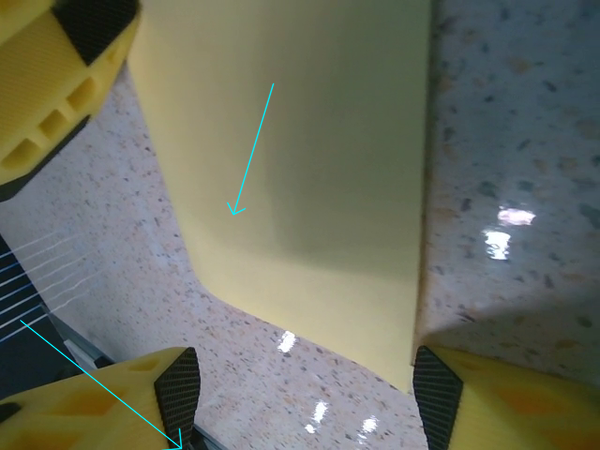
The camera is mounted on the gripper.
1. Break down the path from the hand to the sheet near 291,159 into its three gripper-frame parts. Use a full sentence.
I can touch the sheet near 291,159 with my fingertips by moving 0.4 cm to the left, 4.7 cm up and 2.0 cm forward.
